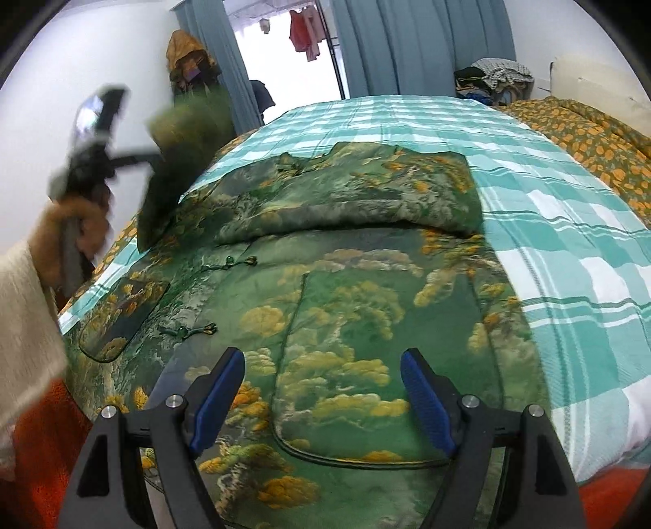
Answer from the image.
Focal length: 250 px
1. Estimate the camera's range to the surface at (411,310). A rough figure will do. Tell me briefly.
Maybe 16 cm.
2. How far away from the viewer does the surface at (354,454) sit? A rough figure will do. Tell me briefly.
Looks like 10 cm.
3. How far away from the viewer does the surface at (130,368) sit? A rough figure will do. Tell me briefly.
17 cm, roughly.
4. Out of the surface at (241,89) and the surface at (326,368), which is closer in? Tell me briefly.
Pretty sure it's the surface at (326,368).
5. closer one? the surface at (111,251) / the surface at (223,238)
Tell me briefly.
The surface at (223,238) sits closer.
